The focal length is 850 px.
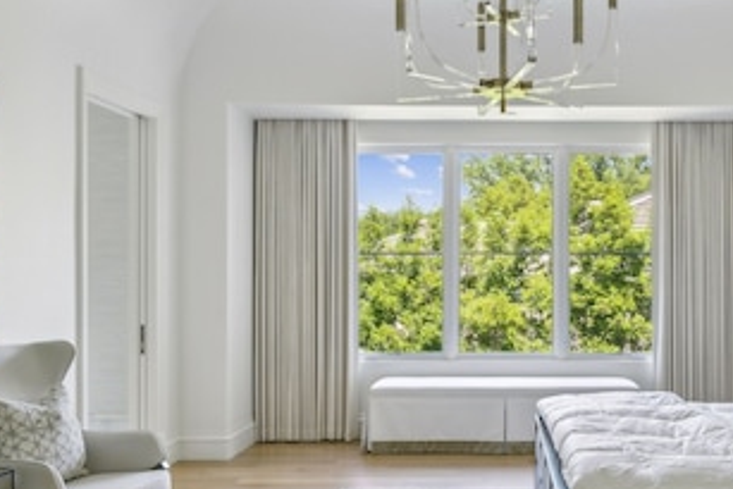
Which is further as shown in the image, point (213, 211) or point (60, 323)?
point (213, 211)

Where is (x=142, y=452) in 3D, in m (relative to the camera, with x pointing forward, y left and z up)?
(3.64, 0.89, -0.85)

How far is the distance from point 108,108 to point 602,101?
115 inches

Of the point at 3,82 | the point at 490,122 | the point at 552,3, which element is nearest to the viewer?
the point at 3,82

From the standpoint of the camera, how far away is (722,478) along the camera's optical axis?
2.25 m

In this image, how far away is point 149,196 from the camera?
212 inches

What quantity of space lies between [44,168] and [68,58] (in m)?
0.59

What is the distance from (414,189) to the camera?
248 inches

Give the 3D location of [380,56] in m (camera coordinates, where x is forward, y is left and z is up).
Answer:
(5.55, -0.11, 1.20)

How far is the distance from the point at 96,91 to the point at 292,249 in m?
1.89

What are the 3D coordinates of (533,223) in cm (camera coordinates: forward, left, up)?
(615, -123, 16)

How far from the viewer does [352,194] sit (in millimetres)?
6104

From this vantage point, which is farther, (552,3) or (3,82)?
(552,3)

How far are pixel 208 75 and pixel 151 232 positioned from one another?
43.3 inches

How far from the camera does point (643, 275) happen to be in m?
5.99

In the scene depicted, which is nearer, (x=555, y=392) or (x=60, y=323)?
(x=60, y=323)

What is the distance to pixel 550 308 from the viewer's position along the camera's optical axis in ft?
20.2

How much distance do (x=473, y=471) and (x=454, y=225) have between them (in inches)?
74.6

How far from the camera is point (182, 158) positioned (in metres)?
5.76

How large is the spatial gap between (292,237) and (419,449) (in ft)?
5.65

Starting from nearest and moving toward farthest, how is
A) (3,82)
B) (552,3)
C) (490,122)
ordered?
(3,82), (552,3), (490,122)

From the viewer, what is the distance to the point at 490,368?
20.3 feet

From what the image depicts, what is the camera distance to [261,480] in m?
5.05
